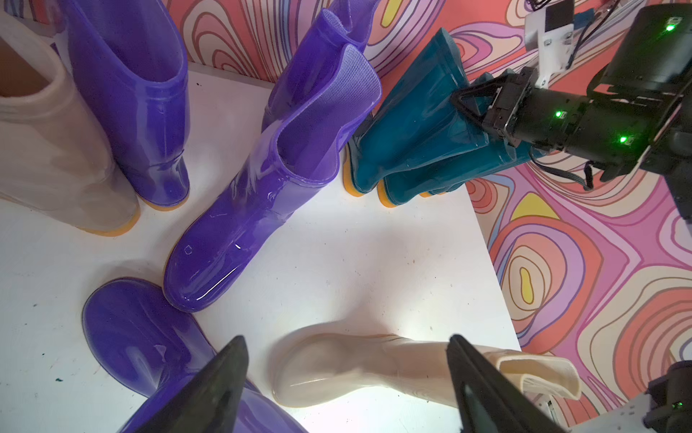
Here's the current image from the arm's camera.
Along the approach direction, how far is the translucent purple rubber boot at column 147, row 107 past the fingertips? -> 104 mm.
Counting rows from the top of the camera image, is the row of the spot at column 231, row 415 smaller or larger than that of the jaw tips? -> Larger.
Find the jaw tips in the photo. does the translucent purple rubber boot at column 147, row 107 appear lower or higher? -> Higher.
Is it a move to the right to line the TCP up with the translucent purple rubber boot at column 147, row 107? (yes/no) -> No.
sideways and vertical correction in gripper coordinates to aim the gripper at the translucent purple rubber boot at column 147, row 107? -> Left: 127 mm, up: 75 mm.
